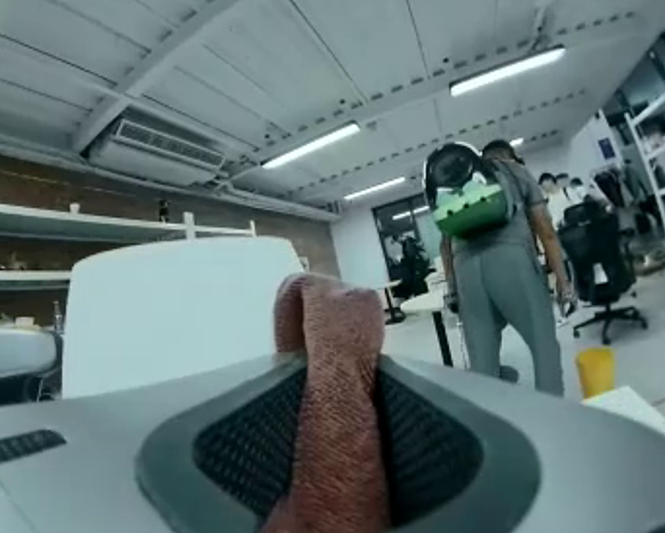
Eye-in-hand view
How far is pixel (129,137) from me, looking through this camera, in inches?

I'd say 84 in.

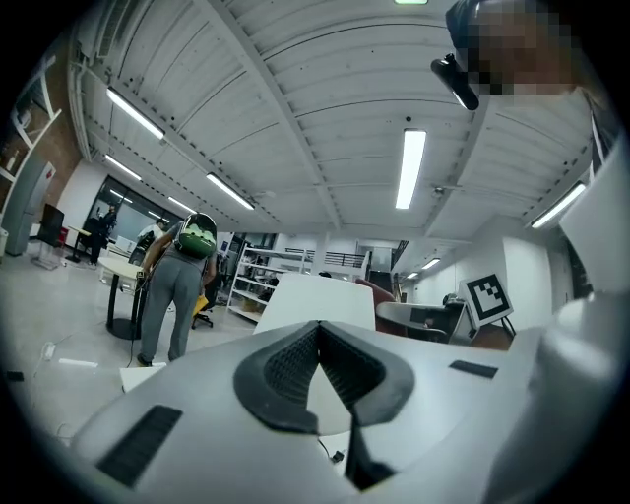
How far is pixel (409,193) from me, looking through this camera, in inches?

I'd say 63 in.

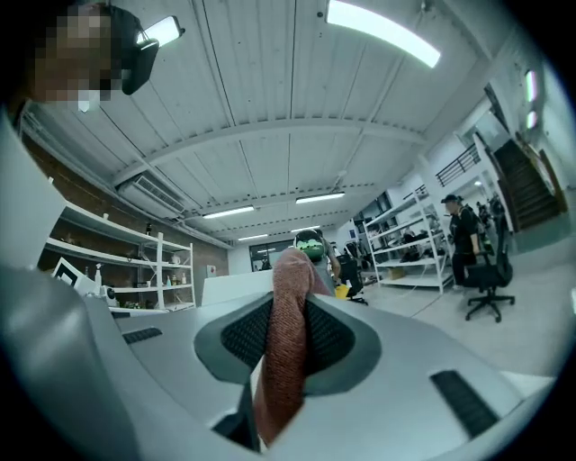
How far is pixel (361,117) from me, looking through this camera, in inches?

I'd say 60 in.

